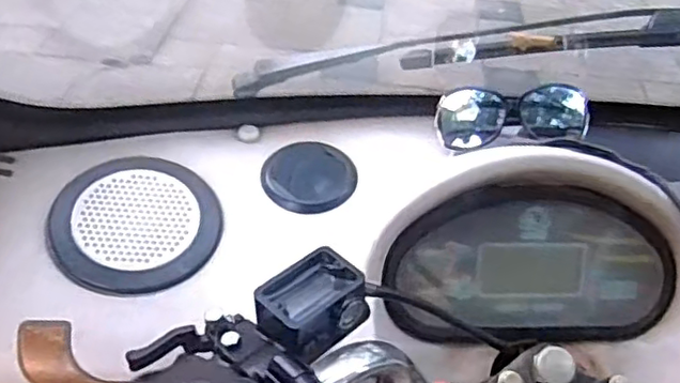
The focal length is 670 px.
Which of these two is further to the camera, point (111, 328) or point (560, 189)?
point (560, 189)

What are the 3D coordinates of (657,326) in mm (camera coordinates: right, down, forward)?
(265, 113, 536)

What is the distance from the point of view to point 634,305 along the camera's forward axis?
21.41 inches

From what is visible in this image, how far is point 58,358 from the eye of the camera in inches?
18.69

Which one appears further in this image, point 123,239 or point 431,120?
point 431,120

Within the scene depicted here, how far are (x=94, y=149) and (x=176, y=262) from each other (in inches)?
5.02

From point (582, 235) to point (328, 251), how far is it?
0.865 ft

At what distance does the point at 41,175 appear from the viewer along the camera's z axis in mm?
544

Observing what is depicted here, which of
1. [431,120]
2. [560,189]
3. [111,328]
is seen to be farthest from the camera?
[431,120]

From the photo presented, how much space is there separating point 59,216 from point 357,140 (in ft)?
0.83

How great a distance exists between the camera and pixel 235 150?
59.4cm

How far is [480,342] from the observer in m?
0.55

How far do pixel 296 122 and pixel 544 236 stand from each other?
24.5cm

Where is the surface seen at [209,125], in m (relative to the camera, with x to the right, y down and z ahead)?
(-0.115, -0.058, 0.607)

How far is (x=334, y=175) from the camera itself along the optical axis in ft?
1.93

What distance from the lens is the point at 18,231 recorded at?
1.694ft

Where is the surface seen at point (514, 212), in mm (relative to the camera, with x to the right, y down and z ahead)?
(143, 17, 535)

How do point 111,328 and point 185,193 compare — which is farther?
point 185,193

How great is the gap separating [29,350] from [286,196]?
8.69 inches

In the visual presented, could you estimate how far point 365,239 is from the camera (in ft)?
1.80

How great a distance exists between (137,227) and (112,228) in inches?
0.69

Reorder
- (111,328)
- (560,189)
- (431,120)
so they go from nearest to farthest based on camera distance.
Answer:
(111,328), (560,189), (431,120)

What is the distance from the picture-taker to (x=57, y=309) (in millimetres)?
488
